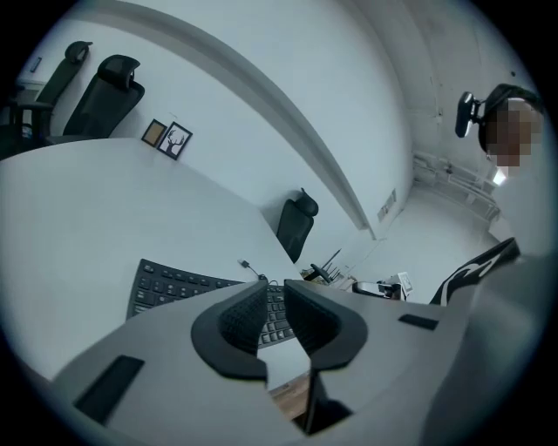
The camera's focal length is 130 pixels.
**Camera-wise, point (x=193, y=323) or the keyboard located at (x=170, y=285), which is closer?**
point (x=193, y=323)

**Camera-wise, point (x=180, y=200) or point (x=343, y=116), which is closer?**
point (x=180, y=200)

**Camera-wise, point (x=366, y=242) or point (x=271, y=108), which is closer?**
point (x=271, y=108)

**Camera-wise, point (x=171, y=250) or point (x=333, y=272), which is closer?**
point (x=171, y=250)

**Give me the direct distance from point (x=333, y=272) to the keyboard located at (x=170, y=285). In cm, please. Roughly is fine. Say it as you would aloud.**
two hundred forty-three centimetres

